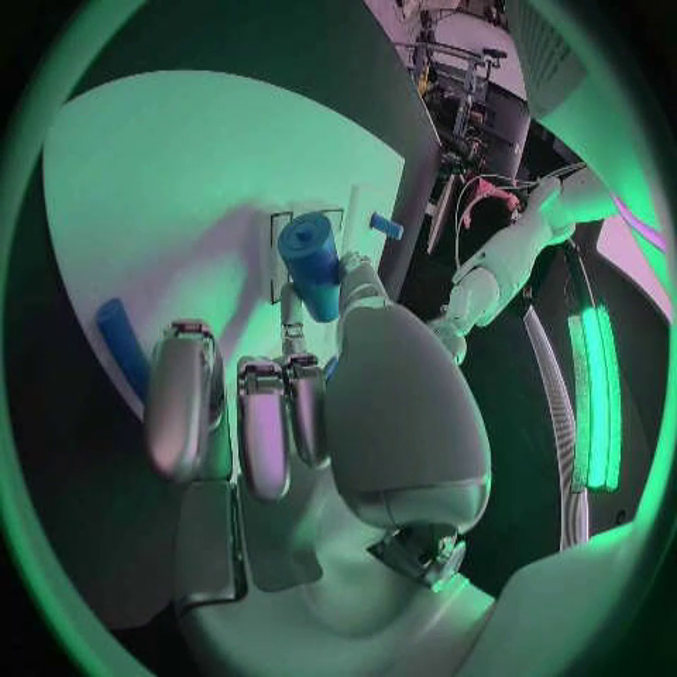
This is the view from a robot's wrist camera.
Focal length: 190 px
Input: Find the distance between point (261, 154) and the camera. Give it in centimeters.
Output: about 8.8cm
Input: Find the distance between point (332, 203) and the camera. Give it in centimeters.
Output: about 16.2cm
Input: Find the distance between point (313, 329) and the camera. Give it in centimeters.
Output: about 23.9cm
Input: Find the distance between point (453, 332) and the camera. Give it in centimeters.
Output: about 31.6cm
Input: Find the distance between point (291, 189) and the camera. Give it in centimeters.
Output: about 11.9cm
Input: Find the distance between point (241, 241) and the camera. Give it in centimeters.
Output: about 10.6cm
